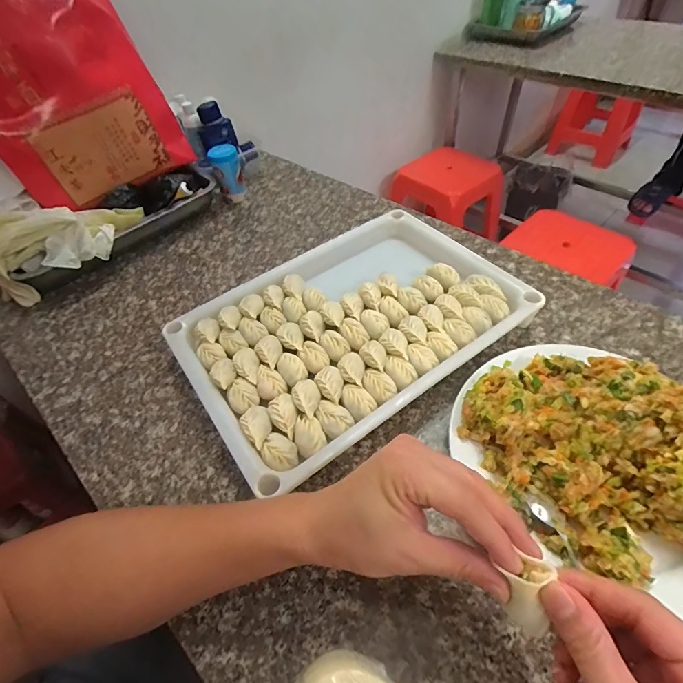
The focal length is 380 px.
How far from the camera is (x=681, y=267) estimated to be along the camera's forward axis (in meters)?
1.54

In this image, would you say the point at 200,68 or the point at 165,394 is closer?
the point at 165,394

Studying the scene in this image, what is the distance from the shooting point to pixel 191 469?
1.295 feet

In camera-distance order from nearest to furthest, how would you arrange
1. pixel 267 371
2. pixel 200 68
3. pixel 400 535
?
pixel 400 535, pixel 267 371, pixel 200 68

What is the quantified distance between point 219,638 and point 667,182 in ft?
6.20

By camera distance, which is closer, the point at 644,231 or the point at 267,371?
the point at 267,371

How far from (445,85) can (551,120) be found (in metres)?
1.15

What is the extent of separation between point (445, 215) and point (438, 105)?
1.592ft

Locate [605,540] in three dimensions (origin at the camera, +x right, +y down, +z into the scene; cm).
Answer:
(20.2, 15.2, 29.3)

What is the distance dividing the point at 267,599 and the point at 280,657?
4.0 centimetres

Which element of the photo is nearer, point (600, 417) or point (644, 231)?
point (600, 417)

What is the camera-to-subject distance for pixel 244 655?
0.29m

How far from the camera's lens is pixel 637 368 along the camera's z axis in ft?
1.11

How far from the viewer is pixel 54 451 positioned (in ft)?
3.25

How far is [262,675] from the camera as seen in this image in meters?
0.28

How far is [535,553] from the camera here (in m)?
0.23

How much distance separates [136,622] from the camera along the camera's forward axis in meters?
0.28

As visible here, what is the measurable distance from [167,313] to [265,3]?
2.660ft

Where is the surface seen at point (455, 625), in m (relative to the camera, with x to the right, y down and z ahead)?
(0.088, 0.218, 0.295)

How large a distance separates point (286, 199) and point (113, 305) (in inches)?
13.79

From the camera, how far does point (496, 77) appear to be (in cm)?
163.2

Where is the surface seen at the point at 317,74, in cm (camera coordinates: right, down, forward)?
(-6.8, -76.7, 110.2)

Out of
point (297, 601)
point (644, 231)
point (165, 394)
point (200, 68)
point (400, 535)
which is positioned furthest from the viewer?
point (644, 231)
